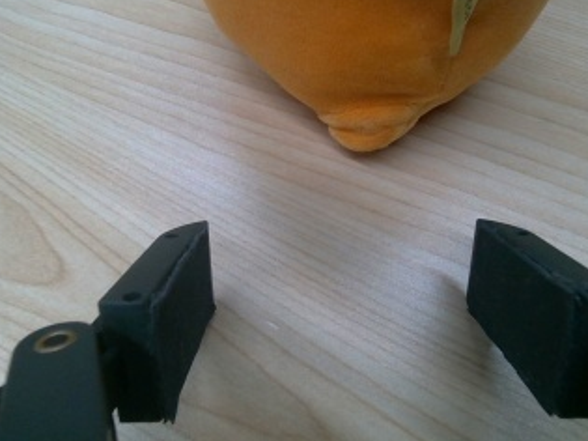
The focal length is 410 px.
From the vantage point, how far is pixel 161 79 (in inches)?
6.03

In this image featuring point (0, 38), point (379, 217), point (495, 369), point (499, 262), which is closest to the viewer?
point (499, 262)

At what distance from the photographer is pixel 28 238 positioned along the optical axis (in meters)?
0.121

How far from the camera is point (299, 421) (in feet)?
0.312

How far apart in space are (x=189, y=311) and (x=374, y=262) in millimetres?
56

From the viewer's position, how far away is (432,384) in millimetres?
98

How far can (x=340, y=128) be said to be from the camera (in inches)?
4.71

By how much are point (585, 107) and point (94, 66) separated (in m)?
0.183

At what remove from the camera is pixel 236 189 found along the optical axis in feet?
0.420

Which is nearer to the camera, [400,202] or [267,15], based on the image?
[267,15]

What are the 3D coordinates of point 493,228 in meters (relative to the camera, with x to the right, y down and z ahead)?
(0.042, 0.002, 0.083)

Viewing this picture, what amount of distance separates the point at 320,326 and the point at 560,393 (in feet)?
0.183

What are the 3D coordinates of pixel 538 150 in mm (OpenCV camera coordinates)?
(82, -23, 132)

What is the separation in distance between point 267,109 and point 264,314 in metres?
0.074

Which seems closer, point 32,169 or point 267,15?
point 267,15

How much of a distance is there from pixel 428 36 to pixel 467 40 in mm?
13

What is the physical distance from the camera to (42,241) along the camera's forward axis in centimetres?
12.1

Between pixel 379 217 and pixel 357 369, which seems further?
pixel 379 217

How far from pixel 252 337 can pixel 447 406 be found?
0.164 ft

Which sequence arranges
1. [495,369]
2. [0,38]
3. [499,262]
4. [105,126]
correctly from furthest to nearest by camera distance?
[0,38] > [105,126] > [495,369] > [499,262]

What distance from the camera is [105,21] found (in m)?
0.172

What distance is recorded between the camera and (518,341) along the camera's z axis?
74 millimetres

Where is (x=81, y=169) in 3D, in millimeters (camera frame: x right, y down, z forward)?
(-69, -17, 133)
